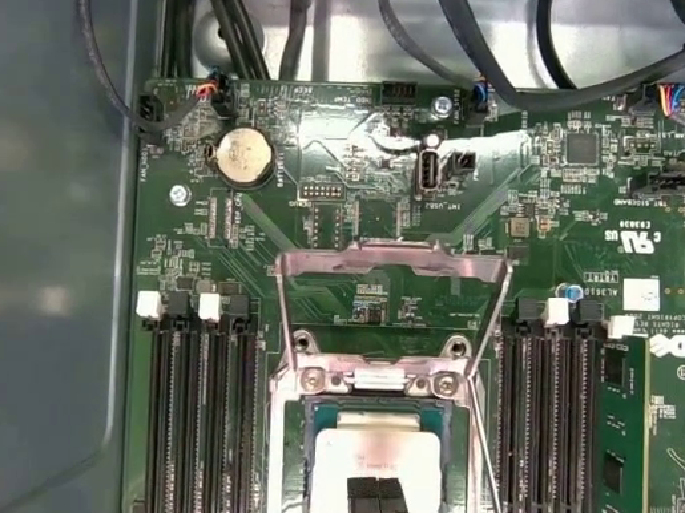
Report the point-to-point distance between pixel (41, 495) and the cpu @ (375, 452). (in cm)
10.0 cm
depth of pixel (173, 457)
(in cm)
18.3 cm
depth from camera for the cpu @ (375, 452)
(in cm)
17.6 cm
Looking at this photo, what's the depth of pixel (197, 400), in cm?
18.4 cm
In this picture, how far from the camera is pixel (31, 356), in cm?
13.6 cm
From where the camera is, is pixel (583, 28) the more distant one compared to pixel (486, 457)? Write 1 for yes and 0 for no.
1
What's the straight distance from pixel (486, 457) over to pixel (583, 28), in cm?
17.0 cm
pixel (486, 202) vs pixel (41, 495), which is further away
Pixel (486, 202)
